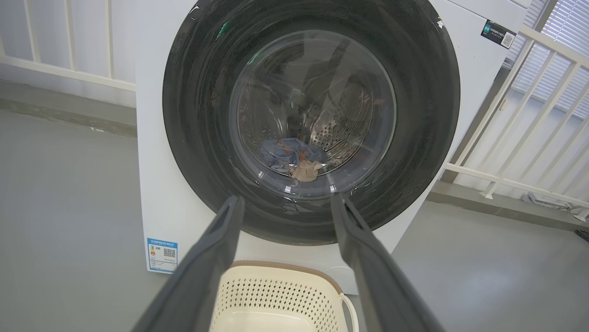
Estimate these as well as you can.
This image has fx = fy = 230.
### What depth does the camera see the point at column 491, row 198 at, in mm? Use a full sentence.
The point at column 491, row 198 lies at roughly 1084mm from the camera.

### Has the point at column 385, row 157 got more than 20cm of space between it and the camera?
Yes

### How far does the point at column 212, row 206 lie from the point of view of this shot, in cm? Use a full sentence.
The z-distance from the camera to the point at column 212, row 206 is 39.9cm.

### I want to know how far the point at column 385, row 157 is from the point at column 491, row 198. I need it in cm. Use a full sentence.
The point at column 385, row 157 and the point at column 491, row 198 are 109.5cm apart.

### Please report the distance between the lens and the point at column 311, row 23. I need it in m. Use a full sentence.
The point at column 311, row 23 sits 0.310m from the camera.

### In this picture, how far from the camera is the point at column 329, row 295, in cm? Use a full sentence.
The z-distance from the camera to the point at column 329, row 295 is 49.1cm.

